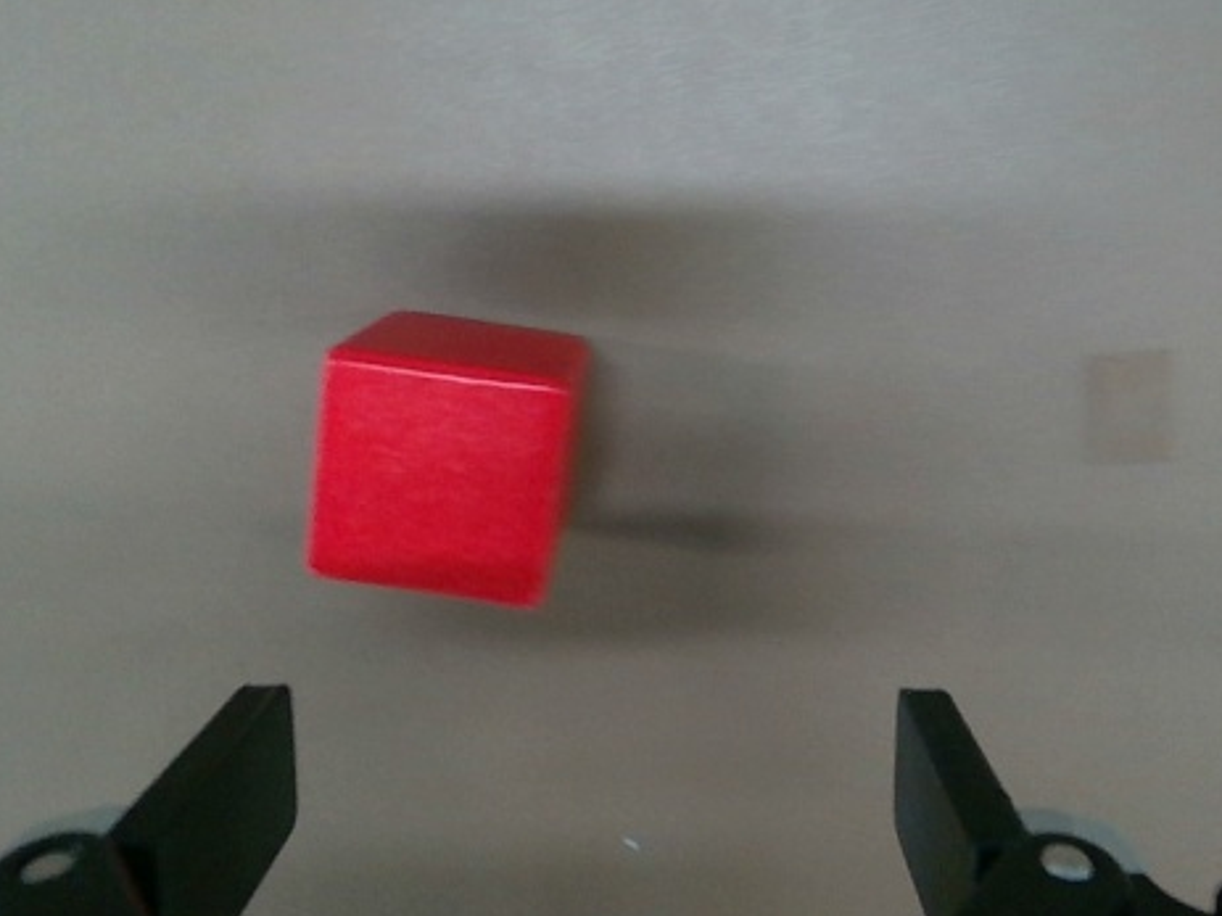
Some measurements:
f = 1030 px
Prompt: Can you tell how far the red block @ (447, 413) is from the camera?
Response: 0.202 meters.

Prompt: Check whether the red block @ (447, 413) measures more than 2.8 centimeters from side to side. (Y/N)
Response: Y.

